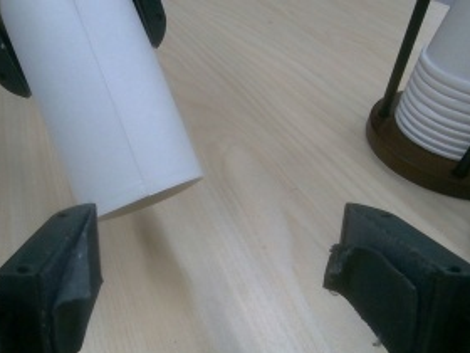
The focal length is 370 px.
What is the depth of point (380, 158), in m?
0.234
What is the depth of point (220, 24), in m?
0.402
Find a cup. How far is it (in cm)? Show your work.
Position in the image: (108, 108)
Edges: (42, 113), (158, 65)
Apparent span = √((158 - 42)² + (113 - 65)²) = 126 px
Real span ≈ 4.9 cm
Distance from the camera = focal length · real span / apparent span = 370 · 4.9 / 126 = 14.4 cm
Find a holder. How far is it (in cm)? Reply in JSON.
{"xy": [443, 168], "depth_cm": 20.9}
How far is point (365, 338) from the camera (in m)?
0.156
